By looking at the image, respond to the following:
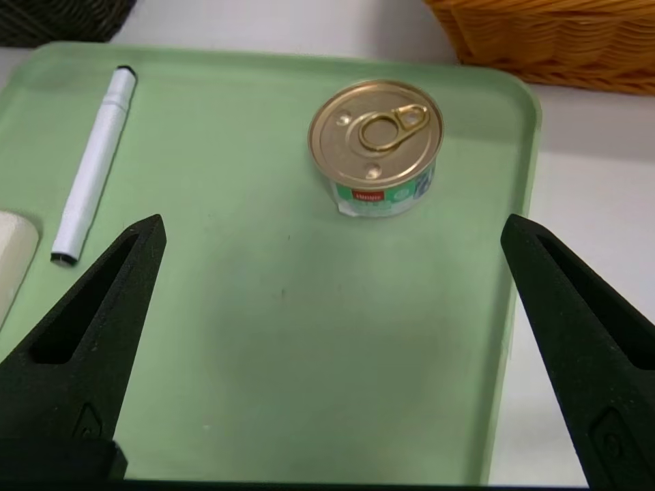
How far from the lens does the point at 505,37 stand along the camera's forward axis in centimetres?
22.0

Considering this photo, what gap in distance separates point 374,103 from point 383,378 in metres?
0.14

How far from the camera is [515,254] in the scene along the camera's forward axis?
0.12 metres

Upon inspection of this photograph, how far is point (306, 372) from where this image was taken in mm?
217

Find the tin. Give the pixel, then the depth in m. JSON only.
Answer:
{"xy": [376, 144], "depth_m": 0.226}

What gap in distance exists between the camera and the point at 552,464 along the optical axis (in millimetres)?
188

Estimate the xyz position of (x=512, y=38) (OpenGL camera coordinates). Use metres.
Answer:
(0.088, 0.100, -0.220)

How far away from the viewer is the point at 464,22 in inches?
8.54

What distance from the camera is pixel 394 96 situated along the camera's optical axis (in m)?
0.23

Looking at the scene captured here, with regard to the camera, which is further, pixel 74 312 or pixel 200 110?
pixel 200 110

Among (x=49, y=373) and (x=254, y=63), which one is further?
(x=254, y=63)

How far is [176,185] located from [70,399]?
229mm

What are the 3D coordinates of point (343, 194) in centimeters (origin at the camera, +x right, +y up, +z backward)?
(0.8, 2.7, -23.1)

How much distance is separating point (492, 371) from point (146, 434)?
0.558 feet

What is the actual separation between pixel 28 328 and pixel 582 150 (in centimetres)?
33.0

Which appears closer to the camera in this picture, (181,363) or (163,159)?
(181,363)

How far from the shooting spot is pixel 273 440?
0.21 meters

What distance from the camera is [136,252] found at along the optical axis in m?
0.10
